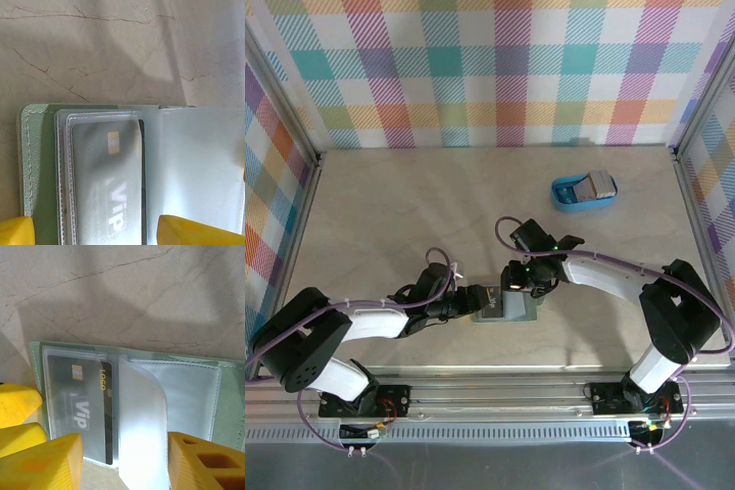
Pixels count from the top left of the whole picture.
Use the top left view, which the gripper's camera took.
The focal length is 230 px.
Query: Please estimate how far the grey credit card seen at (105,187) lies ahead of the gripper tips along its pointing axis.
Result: In the pointing direction, the distance still to close between the jaws and the grey credit card seen at (105,187) is 0.024 m.
